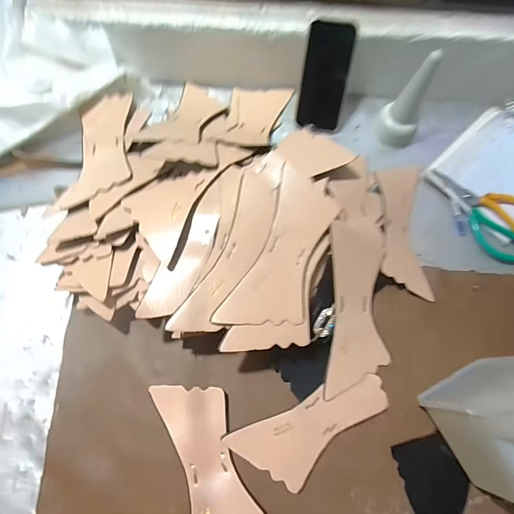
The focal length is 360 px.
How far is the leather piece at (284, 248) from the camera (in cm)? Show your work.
Edges: (290, 164), (215, 323)
True size across the line of sight: about 21.9 cm
Size in the image = sqrt((290 - 215)^2 + (323 - 164)^2) = 176 px
Depth = focal length * true size / size in the image = 360 * 21.9 / 176 = 44.8 cm
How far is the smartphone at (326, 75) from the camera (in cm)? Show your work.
Edges: (334, 21), (317, 129)
True size across the line of sight: about 17.2 cm
Size in the image = sqrt((334 - 317)^2 + (129 - 21)^2) = 109 px
Depth = focal length * true size / size in the image = 360 * 17.2 / 109 = 56.8 cm
